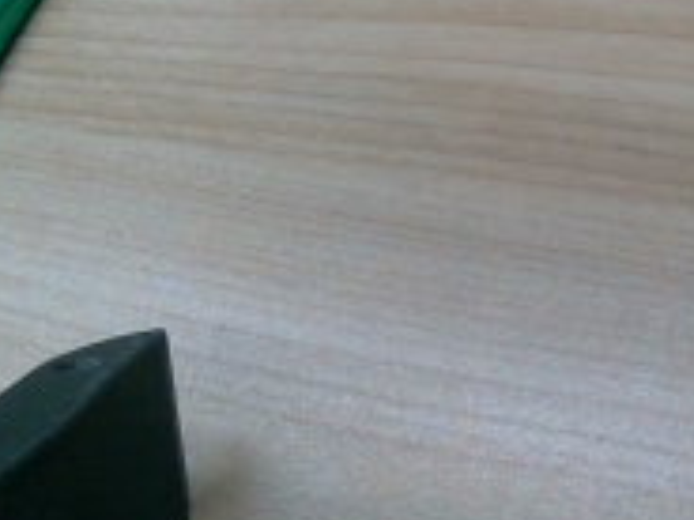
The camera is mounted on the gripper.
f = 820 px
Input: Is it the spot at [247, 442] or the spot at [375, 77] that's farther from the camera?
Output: The spot at [375, 77]
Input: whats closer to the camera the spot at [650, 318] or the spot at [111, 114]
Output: The spot at [650, 318]
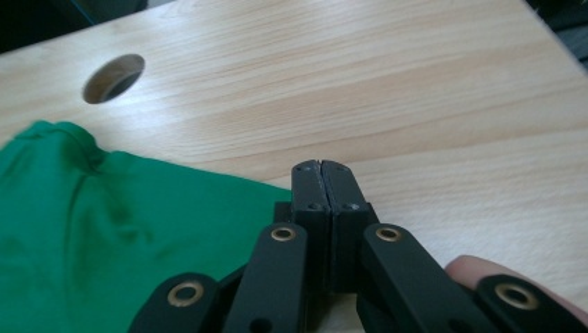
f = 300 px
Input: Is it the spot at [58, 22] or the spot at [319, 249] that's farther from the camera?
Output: The spot at [58, 22]
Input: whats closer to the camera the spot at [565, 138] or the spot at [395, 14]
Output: The spot at [565, 138]
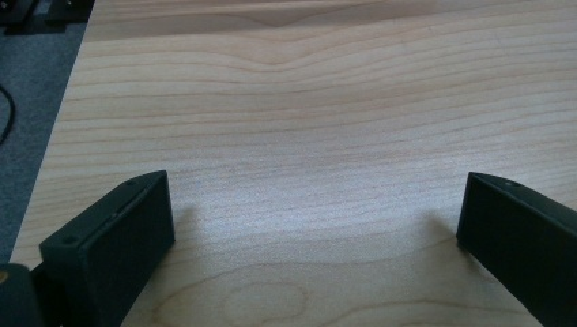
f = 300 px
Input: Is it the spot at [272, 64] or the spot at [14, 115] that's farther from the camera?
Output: The spot at [14, 115]
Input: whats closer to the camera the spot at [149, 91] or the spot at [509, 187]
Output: The spot at [509, 187]
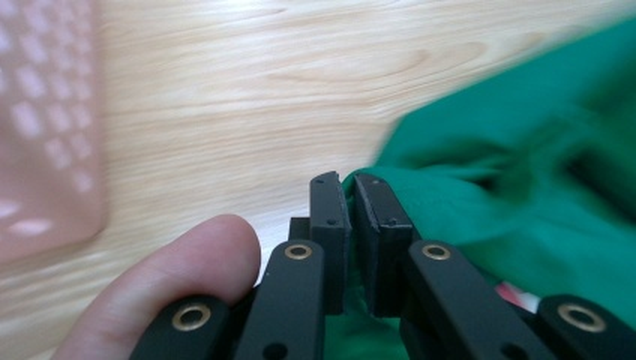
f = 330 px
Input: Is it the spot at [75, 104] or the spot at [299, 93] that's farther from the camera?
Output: The spot at [299, 93]
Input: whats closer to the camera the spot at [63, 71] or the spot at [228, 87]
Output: The spot at [63, 71]
